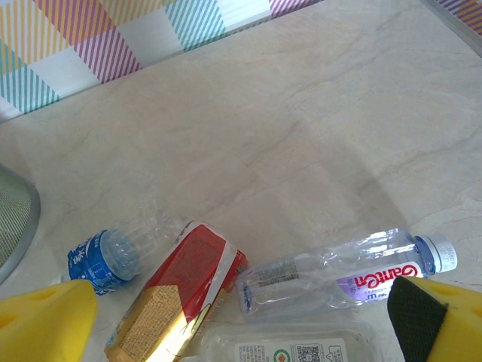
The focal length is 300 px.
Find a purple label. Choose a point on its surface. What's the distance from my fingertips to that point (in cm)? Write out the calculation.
Where the fingertips would meet: at (242, 293), depth ~ 9.3 cm
Purple label: at (372, 286), depth ~ 23.1 cm
Ahead = object depth - fingertip depth = 23.1 - 9.3 = 13.8 cm
Right of the fingertips ~ 10.5 cm
Down from the fingertips ~ 4.7 cm
Distance = sqrt(ahead**2 + right**2 + down**2) = sqrt(13.8**2 + 10.5**2 + 4.7**2) = 18.0 cm
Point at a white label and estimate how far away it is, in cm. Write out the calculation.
Pixel: (330, 350)
Opposite edges: (235, 349), (345, 349)
Apparent size = 345 - 235 = 110 px
Physical size ~ 8.3 cm
Distance from the camera = focal length * physical size / apparent size = 300 * 8.3 / 110 = 22.6 cm
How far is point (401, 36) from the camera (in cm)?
42.2
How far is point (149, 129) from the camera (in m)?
0.464
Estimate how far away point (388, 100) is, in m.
0.373
